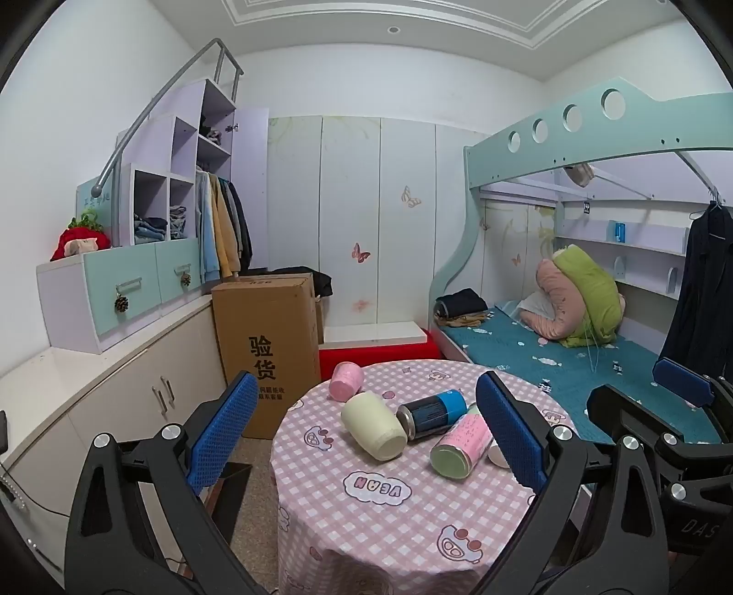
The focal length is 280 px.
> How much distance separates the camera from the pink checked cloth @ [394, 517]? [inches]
10.9 in
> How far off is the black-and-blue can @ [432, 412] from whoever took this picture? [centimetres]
42.7 cm
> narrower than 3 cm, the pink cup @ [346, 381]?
no
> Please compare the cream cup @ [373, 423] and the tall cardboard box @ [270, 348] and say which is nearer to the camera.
the cream cup
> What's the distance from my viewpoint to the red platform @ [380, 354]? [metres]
1.611 m
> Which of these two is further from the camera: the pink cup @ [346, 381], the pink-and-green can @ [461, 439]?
the pink cup
